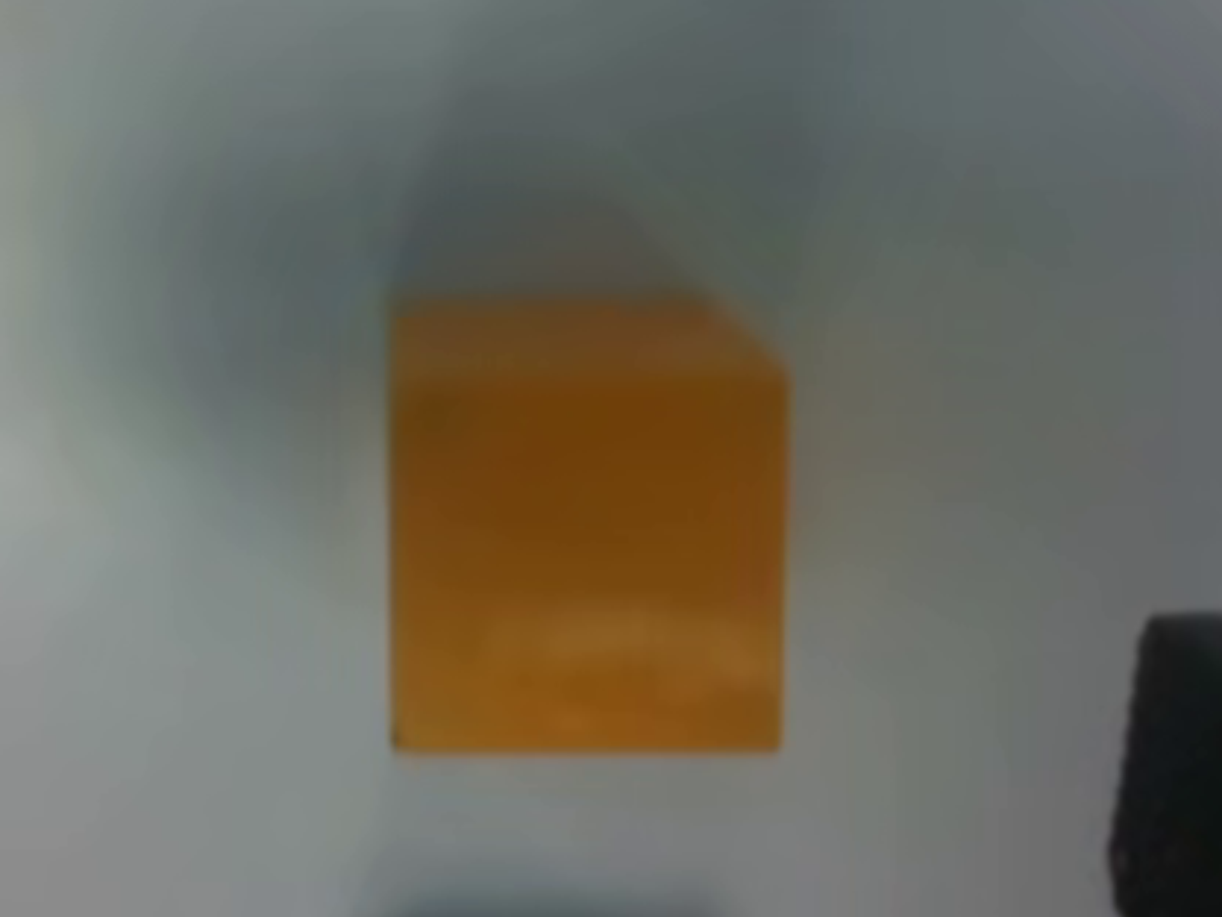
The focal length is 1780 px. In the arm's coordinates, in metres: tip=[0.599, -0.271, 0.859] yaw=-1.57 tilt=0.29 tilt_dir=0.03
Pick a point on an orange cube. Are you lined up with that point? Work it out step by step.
Orange cube: pixel (588, 524)
Spot straight below the gripper: (435, 501)
Error right in the picture ~ 0.015 m
Error up in the picture ~ -0.002 m
Picture right, in the arm's axes = (cos(yaw), sin(yaw)) = (cos(-1.57), sin(-1.57)) = (0.001, -1.000)
Picture up, in the arm's axes = (-sin(yaw), cos(yaw)) = (1.000, 0.001)
Move = error right * picture right + error up * picture up = 0.015 * (0.001, -1.000) + (-0.002) * (1.000, 0.001) = (-0.002, -0.015) m
New position = tip + move = (0.599, -0.271) + (-0.002, -0.015) = (0.597, -0.286) m
Length of the move = sqrt((-0.002)**2 + (-0.015)**2) = 0.015 m
Lined up (within 0.02 m)? 0.015 < 0.02, so yes
